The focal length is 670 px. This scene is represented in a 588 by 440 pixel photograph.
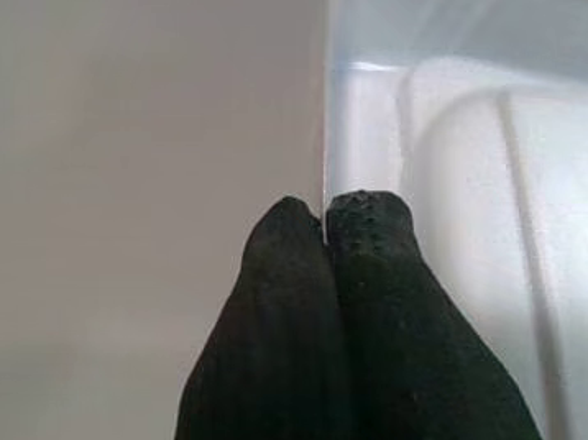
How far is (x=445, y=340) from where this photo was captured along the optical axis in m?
0.066

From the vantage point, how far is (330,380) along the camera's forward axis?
2.48 inches

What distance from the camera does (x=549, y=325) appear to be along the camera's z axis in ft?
0.325

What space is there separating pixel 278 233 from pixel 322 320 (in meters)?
0.020

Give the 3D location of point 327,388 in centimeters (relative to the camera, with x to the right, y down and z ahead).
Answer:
(0.3, 1.5, 6.2)

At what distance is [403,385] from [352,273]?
0.016 m

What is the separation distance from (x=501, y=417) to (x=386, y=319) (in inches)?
0.54

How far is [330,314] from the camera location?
6.9cm

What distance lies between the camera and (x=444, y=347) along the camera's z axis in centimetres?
6.6

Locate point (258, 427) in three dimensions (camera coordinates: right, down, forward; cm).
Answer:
(-0.3, 1.8, 6.0)

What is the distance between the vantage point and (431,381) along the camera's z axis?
6.3 centimetres

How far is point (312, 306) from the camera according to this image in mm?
70

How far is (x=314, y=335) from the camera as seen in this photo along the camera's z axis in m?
0.066

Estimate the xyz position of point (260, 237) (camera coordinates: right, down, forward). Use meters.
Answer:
(-0.004, 0.002, 0.085)

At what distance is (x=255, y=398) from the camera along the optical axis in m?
0.061
